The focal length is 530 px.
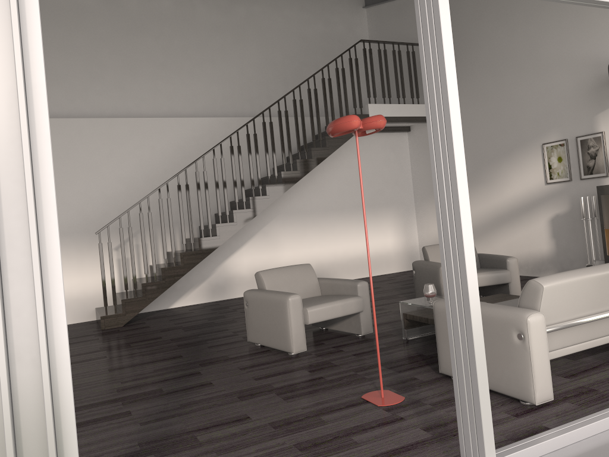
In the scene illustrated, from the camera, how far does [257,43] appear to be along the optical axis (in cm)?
1022

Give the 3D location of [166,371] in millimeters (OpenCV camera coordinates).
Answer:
(-1189, 1401, 4533)

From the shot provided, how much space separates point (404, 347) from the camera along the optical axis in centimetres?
453

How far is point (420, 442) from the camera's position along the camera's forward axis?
2.67 m

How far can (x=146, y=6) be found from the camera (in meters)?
9.35

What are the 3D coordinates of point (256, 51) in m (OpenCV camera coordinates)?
(-0.94, -3.03, 10.19)

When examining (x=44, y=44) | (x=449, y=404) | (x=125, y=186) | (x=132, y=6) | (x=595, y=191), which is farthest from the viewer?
(x=132, y=6)

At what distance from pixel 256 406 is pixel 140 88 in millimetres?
7171

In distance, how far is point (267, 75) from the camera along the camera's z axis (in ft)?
33.7

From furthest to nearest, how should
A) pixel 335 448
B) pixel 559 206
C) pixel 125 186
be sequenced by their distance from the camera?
pixel 125 186, pixel 559 206, pixel 335 448

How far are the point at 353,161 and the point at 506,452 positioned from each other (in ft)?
25.4

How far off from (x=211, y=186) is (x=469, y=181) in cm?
433

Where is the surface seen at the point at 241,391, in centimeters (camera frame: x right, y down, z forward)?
(-45, 131, 376)

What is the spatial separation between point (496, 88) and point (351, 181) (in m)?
2.96

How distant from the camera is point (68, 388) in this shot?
4.95 ft

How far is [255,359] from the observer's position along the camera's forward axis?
462 centimetres

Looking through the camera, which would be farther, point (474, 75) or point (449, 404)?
point (474, 75)

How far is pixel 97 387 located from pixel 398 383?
2.39 metres

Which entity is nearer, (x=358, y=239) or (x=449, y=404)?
(x=449, y=404)

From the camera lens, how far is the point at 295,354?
183 inches

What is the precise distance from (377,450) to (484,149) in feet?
22.3

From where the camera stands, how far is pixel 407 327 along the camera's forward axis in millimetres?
4775

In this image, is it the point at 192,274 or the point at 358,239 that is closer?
the point at 192,274
